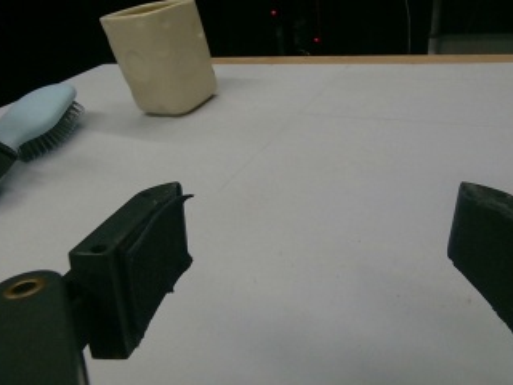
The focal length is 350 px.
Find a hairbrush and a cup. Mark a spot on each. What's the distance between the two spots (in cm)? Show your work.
Hairbrush: at (37, 113), depth ≈ 36.6 cm
Cup: at (164, 55), depth ≈ 35.1 cm
Offset in the image plane ≈ 15.1 cm
Depth offset = 36.6 - 35.1 = 1.5 cm
Distance = sqrt(offset in the image plane^2 + depth offset^2) = sqrt(15.1^2 + 1.5^2) = 15.2 cm
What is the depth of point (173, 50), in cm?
35.4
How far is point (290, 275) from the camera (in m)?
0.187
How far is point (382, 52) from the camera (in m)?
1.650
